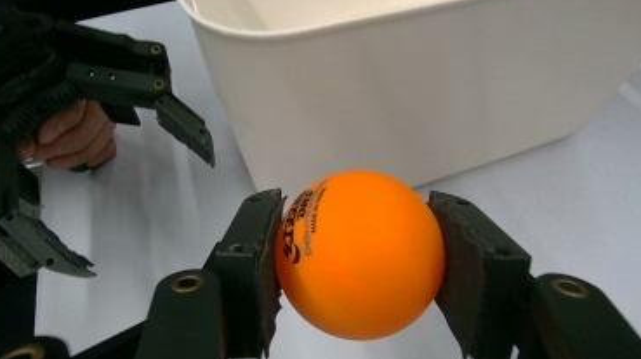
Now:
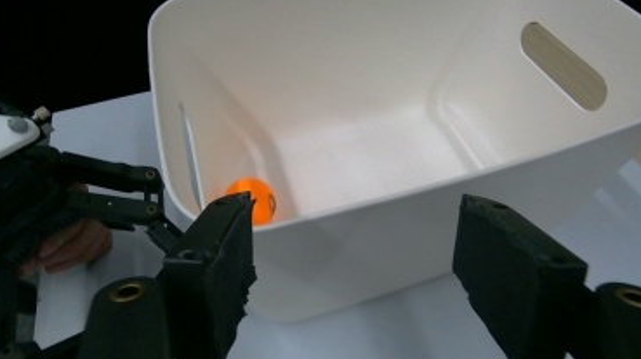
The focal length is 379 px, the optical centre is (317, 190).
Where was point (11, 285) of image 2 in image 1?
[10, 159]
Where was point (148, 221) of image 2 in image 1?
[155, 96]
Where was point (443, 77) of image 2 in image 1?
out of view
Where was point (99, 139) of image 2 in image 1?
hidden
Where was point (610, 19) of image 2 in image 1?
out of view
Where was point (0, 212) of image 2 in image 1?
out of view
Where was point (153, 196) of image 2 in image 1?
[160, 76]
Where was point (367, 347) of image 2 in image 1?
hidden
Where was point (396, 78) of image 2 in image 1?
out of view
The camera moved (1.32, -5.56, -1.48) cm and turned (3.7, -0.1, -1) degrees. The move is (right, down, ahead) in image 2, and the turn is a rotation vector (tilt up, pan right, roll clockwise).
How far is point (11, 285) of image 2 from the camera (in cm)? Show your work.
In image 1: (10, 159)
Lens distortion: small
With the camera's turn undone = (10, 159) rotated by (-3.7, 0.1, 1) degrees = (13, 178)
Disparity in y = 178 − 285 = -107 px
Pixels from centre = 178 − 190 = -12 px
Depth = (focal length × move down − pixels from centre × move ahead) / disparity = (379 × (-5.56) − (-12) × (-1.48)) / (-107) = (-2107.24 − 17.76) / (-107) = -2125 / (-107) = 19.9 cm
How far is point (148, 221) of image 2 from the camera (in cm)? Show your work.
In image 1: (155, 96)
Lens distortion: small
With the camera's turn undone = (155, 96) rotated by (-3.7, 0.1, 1) degrees = (159, 119)
Disparity in y = 119 − 221 = -102 px
Pixels from centre = 119 − 190 = -71 px
Depth = (focal length × move down − pixels from centre × move ahead) / disparity = (379 × (-5.56) − (-71) × (-1.48)) / (-102) = (-2107.24 − 105.08) / (-102) = -2212.32 / (-102) = 21.7 cm
